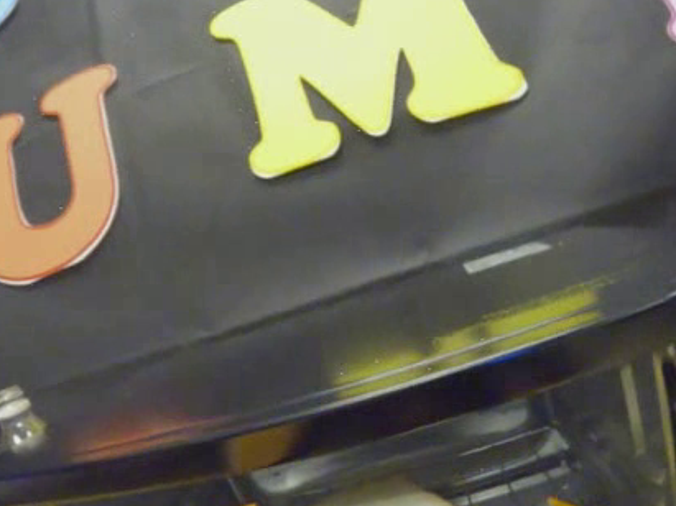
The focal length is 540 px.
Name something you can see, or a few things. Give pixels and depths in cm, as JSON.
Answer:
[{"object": "open electric oven", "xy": [474, 398], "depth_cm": 13.2}]

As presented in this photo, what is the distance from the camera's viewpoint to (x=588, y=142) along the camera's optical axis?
22.38 inches

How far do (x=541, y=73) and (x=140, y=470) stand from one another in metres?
0.627

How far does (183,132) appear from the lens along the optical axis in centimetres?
65.1

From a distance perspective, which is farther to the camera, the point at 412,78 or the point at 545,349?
the point at 412,78

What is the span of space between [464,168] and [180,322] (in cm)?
40.3

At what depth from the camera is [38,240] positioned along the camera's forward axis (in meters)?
0.646

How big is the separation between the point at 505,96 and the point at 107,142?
51.8cm

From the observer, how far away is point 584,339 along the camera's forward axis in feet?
0.414

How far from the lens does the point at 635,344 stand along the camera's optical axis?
0.405ft

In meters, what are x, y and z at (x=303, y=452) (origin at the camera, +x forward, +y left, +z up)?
(0.140, 0.011, -0.064)

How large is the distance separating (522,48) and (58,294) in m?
0.695

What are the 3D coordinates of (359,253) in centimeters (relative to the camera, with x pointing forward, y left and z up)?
(61.1, -2.5, -0.1)

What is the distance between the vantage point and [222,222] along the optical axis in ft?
2.086

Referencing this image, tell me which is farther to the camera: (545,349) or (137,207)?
(137,207)

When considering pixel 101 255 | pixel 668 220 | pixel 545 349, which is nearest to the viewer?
pixel 545 349

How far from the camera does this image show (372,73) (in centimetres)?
61.9

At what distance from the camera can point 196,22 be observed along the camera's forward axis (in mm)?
659
